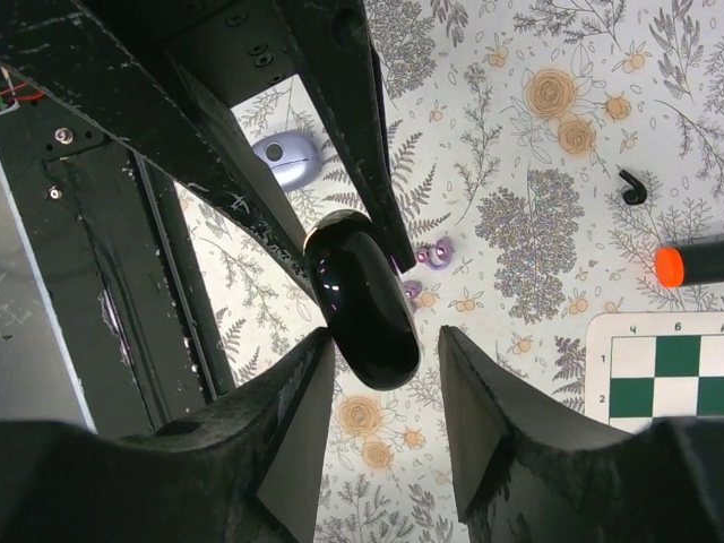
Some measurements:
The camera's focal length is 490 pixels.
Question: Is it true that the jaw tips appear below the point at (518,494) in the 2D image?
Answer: no

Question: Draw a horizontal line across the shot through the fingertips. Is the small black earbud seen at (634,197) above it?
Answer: yes

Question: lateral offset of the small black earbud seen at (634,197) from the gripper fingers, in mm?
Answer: right: 200

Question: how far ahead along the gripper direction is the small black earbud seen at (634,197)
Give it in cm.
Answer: 22.3

